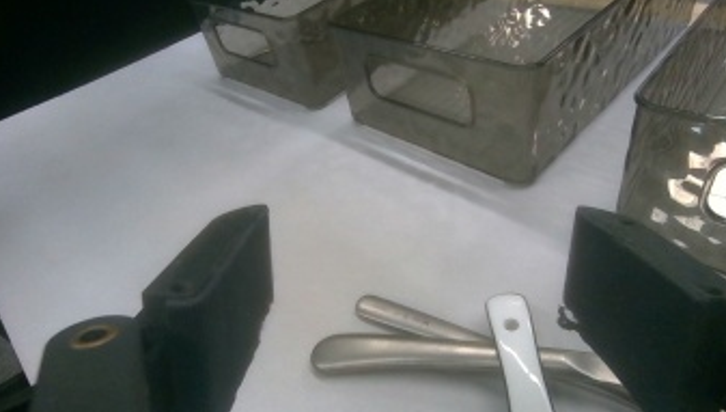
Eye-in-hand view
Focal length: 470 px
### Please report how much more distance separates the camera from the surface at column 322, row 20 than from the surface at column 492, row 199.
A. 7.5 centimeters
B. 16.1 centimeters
A. 7.5 centimeters

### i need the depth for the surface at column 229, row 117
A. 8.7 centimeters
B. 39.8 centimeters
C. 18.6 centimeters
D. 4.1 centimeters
B. 39.8 centimeters

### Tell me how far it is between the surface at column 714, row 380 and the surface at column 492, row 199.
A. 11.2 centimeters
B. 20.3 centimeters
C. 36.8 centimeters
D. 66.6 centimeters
B. 20.3 centimeters

